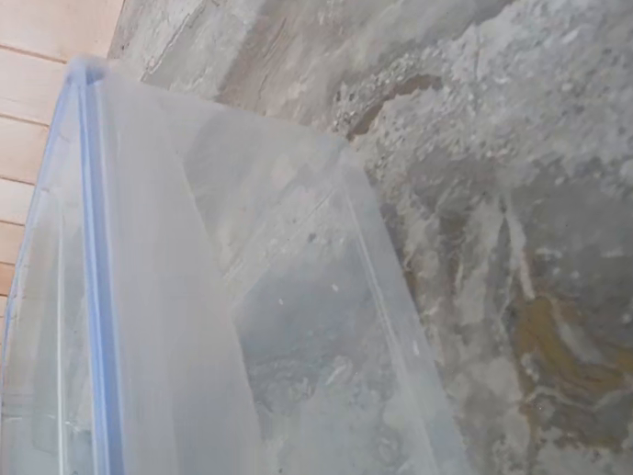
1. How far does the point at x=373, y=315 sit from the point at x=377, y=428, in inches? Answer in JSON.
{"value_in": 1.2}
2. What is the depth separation between the point at x=573, y=225 and the point at x=373, y=315, the farther of the two, in inches? Answer in JSON.
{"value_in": 1.7}
3. Find the depth of the point at x=593, y=85. (Unit: inches) Answer in JSON.
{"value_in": 5.8}
4. What's the camera depth reading for the point at x=377, y=428, in inches? Answer in JSON.
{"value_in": 7.1}
5. I need the actual distance from the point at x=509, y=351 to the point at x=593, y=85, not the on-screen one. (Unit: inches) Answer in JSON.
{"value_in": 2.0}
6. camera to the point at x=598, y=305 distance pls
(Unit: inches) Answer in JSON.
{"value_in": 5.4}
